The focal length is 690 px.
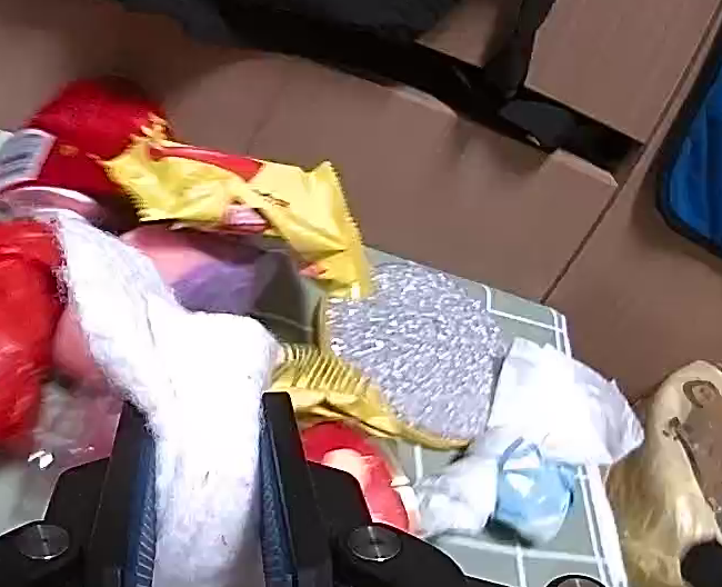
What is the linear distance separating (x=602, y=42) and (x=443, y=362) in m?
0.19

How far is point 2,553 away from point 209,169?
19.3 cm

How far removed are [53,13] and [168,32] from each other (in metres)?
0.06

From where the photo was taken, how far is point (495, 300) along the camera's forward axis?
0.41m

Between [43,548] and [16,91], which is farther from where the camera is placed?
[16,91]

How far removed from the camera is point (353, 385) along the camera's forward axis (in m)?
0.27

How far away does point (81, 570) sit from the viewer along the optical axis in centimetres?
7.1

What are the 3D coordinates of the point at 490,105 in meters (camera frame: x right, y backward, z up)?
(0.073, -0.358, 0.099)

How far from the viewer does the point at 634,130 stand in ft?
1.22

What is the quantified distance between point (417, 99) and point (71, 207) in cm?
19.0

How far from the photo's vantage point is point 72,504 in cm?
8.3

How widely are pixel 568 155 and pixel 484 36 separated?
95mm

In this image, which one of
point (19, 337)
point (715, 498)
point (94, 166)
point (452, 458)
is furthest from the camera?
point (715, 498)

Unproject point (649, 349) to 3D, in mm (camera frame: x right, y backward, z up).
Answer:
(221, -487, -45)

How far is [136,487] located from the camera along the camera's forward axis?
89 mm

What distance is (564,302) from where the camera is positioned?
449 mm

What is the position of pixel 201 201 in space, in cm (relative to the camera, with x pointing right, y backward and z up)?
(-5.4, -22.9, 3.1)

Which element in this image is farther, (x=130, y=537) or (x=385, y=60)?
(x=385, y=60)

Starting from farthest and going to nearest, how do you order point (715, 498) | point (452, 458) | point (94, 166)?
point (715, 498), point (452, 458), point (94, 166)

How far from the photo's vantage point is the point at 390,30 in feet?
1.02

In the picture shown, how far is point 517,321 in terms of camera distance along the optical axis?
400 millimetres

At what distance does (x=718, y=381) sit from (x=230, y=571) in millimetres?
450

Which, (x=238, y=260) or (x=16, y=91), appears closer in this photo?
(x=238, y=260)
